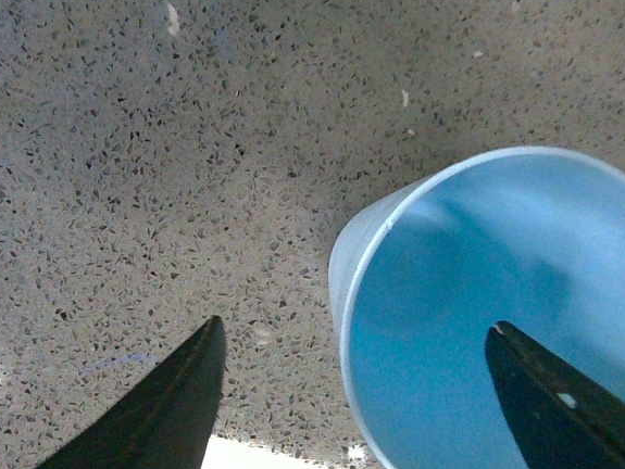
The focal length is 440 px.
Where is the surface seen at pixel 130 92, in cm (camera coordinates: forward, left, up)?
(15.2, 6.3, 5.0)

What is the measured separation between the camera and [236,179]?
15.9 centimetres

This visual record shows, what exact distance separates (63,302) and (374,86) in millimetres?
138

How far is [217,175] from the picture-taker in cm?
15.8

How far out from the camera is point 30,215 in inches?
5.92

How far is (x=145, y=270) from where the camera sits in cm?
15.7

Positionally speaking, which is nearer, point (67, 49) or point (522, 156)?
point (522, 156)

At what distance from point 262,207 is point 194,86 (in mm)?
49

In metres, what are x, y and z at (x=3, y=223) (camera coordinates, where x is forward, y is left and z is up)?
(0.149, 0.107, 0.004)

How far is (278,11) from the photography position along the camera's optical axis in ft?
0.515

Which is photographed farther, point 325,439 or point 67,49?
point 325,439

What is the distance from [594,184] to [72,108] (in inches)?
6.21

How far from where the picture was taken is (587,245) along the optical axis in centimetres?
10.7

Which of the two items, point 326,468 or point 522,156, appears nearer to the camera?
point 522,156

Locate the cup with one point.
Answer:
(478,291)

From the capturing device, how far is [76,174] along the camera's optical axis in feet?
0.497

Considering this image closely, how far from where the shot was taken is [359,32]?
16.1 cm

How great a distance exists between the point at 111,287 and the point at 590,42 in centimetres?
20.9
